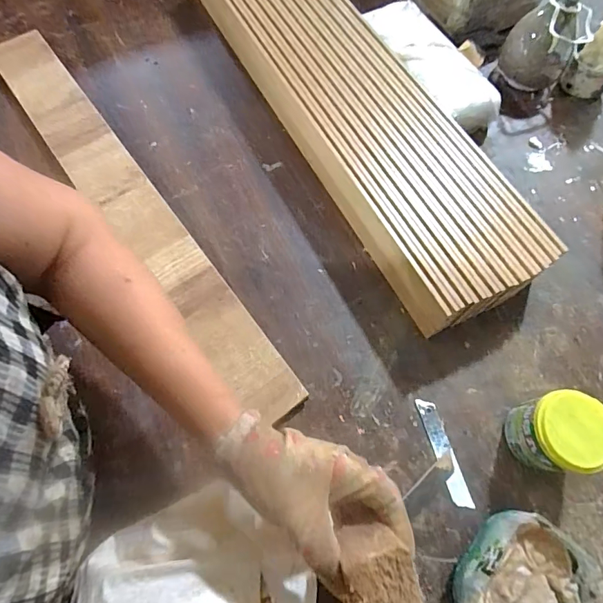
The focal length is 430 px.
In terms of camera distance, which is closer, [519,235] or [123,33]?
[519,235]

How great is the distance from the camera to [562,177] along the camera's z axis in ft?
1.76

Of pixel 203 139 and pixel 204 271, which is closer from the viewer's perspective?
pixel 204 271

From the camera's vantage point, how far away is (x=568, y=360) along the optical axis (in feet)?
1.50

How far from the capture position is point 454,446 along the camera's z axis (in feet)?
1.40

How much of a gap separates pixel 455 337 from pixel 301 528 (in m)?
0.27

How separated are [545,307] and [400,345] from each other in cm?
17.1

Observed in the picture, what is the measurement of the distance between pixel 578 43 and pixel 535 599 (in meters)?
0.62

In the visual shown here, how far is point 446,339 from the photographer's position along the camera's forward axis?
0.47 m

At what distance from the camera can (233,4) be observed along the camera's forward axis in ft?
2.00

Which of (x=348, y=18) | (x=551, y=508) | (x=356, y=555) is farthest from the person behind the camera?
(x=348, y=18)

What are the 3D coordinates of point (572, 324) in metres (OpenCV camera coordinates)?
(0.301, 0.024, 0.469)

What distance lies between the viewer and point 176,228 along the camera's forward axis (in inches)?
19.65

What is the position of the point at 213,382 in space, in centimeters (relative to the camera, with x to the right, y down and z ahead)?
(-6.6, 6.0, 32.9)

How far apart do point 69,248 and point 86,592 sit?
26.8cm

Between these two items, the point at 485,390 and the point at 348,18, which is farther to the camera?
the point at 348,18

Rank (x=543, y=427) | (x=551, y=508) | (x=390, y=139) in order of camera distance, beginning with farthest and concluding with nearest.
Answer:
1. (x=390, y=139)
2. (x=551, y=508)
3. (x=543, y=427)

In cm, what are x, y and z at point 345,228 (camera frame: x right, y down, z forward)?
(5.4, -8.9, 51.7)

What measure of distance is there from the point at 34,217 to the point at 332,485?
27.2 cm

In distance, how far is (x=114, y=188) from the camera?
1.685ft

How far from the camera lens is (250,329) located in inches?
17.98

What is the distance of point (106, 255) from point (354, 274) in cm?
26.9

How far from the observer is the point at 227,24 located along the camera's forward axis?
64.3 cm
